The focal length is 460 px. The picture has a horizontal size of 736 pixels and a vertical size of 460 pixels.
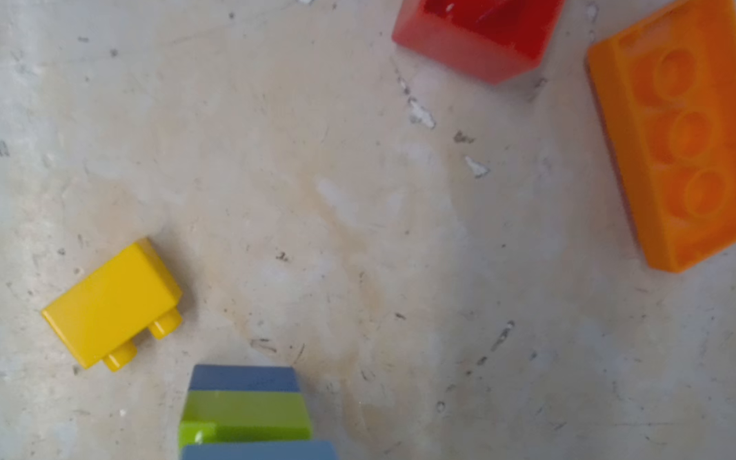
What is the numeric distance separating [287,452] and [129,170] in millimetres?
85

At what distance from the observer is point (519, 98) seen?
0.495 ft

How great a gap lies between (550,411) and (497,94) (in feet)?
0.31

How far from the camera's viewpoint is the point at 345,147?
0.454ft

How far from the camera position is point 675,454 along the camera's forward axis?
0.18m

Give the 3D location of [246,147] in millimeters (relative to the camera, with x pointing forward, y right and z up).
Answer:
(131, -35, 21)

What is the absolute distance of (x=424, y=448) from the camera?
0.15 metres

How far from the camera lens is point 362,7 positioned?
13.7cm

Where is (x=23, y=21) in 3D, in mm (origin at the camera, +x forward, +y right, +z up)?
(114, -91, 51)

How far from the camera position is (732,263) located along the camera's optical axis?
0.17m

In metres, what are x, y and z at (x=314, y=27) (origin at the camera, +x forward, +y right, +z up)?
(0.134, -0.016, 0.050)

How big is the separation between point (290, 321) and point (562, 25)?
10.8 cm

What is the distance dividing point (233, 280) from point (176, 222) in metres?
0.02

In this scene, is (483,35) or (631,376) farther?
(631,376)

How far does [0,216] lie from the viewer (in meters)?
0.11

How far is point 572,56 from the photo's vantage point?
6.07 inches

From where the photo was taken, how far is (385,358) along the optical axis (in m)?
0.15

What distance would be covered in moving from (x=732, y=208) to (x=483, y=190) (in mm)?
66

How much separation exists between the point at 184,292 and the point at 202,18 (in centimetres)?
7.0

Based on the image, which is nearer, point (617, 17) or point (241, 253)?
point (241, 253)
